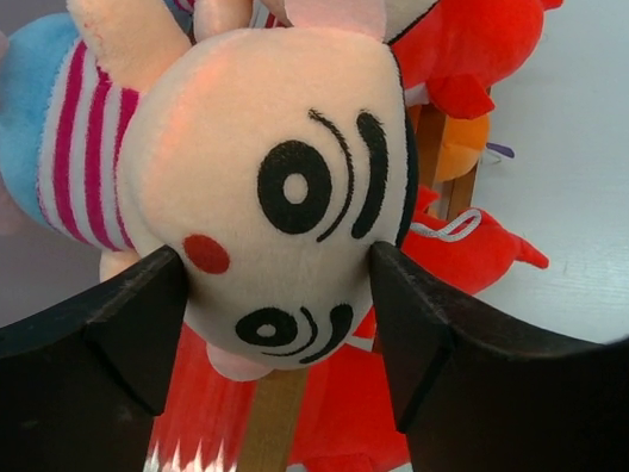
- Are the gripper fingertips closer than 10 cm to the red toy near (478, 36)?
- nope
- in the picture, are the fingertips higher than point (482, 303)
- yep
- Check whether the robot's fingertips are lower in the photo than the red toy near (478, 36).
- yep
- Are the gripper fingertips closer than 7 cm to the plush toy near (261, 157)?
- yep
